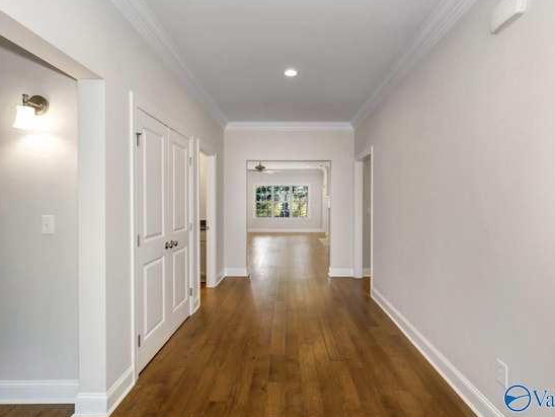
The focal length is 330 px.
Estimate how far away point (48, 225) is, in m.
2.14
